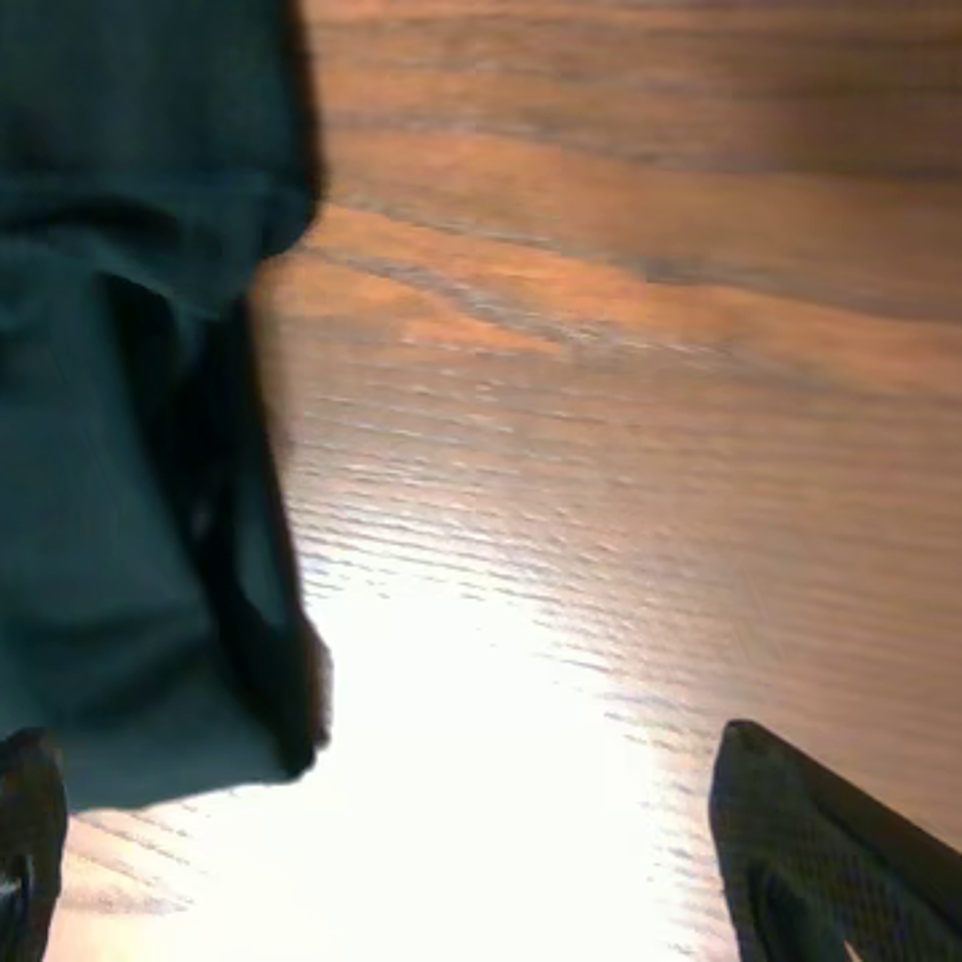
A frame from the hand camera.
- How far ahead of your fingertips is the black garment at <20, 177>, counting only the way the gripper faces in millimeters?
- Approximately 177 millimetres.
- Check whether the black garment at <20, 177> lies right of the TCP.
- No.
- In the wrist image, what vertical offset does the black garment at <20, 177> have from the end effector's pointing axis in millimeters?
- Up by 48 millimetres.
